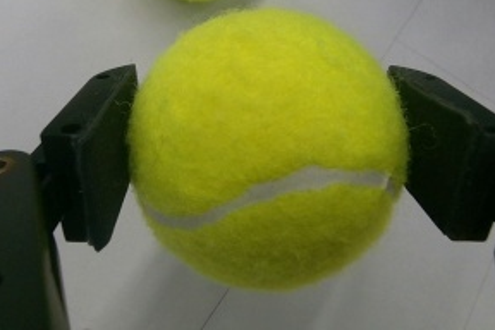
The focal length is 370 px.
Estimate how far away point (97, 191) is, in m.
0.080
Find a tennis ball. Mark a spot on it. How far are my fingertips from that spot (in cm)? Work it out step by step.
Where the fingertips would meet: at (253, 107), depth: about 10.8 cm
Tennis ball: at (268, 128), depth: about 7.5 cm
Ahead = object depth - fingertip depth = 7.5 - 10.8 = -3.3 cm
Right of the fingertips: about 0.2 cm
Down from the fingertips: about 0.5 cm
Straight-line distance = sqrt(ahead^2 + right^2 + down^2) = sqrt((-3.3)^2 + 0.2^2 + 0.5^2) = 3.3 cm
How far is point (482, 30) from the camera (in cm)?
22.4
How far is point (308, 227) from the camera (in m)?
0.078
